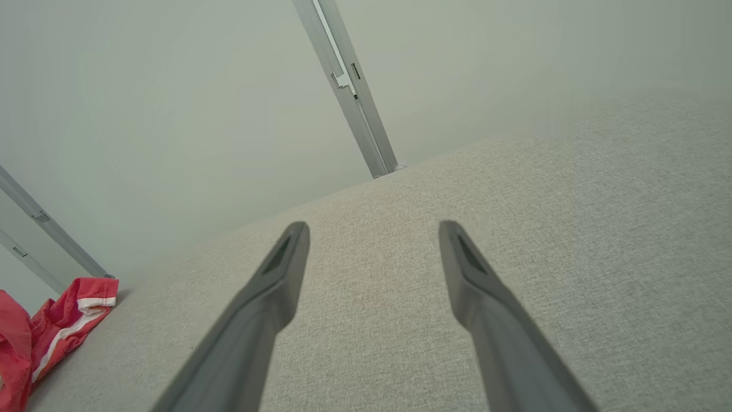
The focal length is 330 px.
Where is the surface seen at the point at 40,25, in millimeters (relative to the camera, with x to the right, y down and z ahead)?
(-640, -355, 594)

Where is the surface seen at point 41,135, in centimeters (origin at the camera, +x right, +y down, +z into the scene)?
(-77.2, -16.9, 73.4)

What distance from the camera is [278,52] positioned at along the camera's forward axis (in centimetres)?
62.1

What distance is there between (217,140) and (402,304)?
0.63 metres

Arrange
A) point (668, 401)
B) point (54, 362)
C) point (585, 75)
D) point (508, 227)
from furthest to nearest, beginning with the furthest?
point (585, 75) → point (54, 362) → point (508, 227) → point (668, 401)

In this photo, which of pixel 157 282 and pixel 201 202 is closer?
pixel 157 282

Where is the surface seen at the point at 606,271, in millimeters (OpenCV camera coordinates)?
(173, 47, 234)

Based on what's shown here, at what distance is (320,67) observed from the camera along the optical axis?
24.80 inches

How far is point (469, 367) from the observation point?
218mm

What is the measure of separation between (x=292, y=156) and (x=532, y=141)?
0.50 m

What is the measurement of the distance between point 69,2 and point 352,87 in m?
0.55

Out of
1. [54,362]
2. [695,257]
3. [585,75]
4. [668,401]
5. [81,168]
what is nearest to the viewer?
[668,401]

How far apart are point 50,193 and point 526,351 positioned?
3.851ft

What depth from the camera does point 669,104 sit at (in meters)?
0.37

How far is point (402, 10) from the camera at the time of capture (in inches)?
22.42

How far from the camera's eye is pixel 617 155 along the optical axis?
331 mm

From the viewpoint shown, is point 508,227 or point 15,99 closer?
point 508,227

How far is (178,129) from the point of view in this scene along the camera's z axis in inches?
28.40

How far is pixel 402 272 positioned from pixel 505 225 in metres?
0.11

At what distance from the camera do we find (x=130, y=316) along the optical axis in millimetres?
450

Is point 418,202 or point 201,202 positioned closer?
point 418,202

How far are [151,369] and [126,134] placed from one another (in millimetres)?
616

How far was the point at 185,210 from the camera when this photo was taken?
33.31 inches
